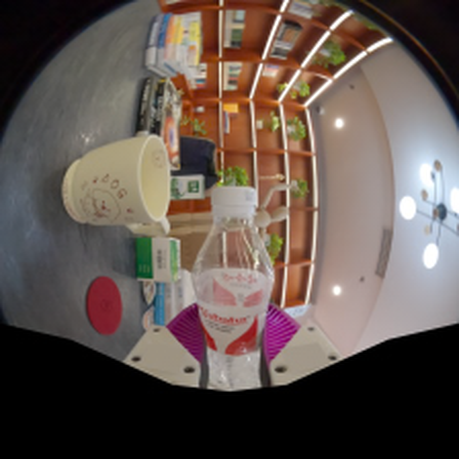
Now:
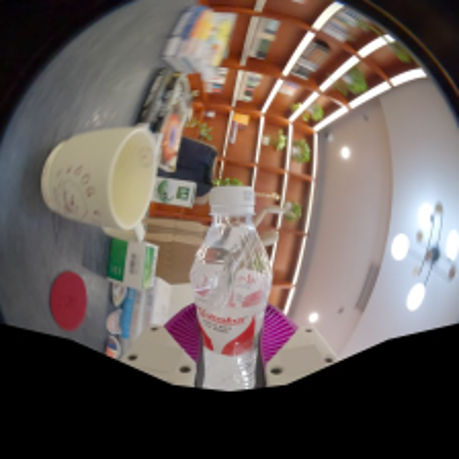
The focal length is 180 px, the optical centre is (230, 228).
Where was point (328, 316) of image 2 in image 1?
[351, 286]
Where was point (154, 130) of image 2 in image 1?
[157, 134]
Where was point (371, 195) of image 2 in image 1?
[372, 161]
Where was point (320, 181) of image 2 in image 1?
[320, 155]
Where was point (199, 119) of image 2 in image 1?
[190, 116]
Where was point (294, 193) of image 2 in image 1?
[297, 171]
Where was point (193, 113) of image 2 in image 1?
[182, 112]
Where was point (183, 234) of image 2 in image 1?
[200, 224]
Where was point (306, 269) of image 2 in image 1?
[322, 243]
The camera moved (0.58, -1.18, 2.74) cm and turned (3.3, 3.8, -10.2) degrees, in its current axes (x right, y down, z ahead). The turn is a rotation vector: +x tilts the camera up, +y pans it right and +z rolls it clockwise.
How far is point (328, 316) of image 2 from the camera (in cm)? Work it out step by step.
Same point in image 1: (351, 286)
Lens distortion: too large to triangulate
Estimated depth: about 176.7 cm
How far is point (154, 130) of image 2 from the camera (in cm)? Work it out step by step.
Same point in image 1: (157, 134)
Lens distortion: too large to triangulate
Estimated depth: about 29.8 cm
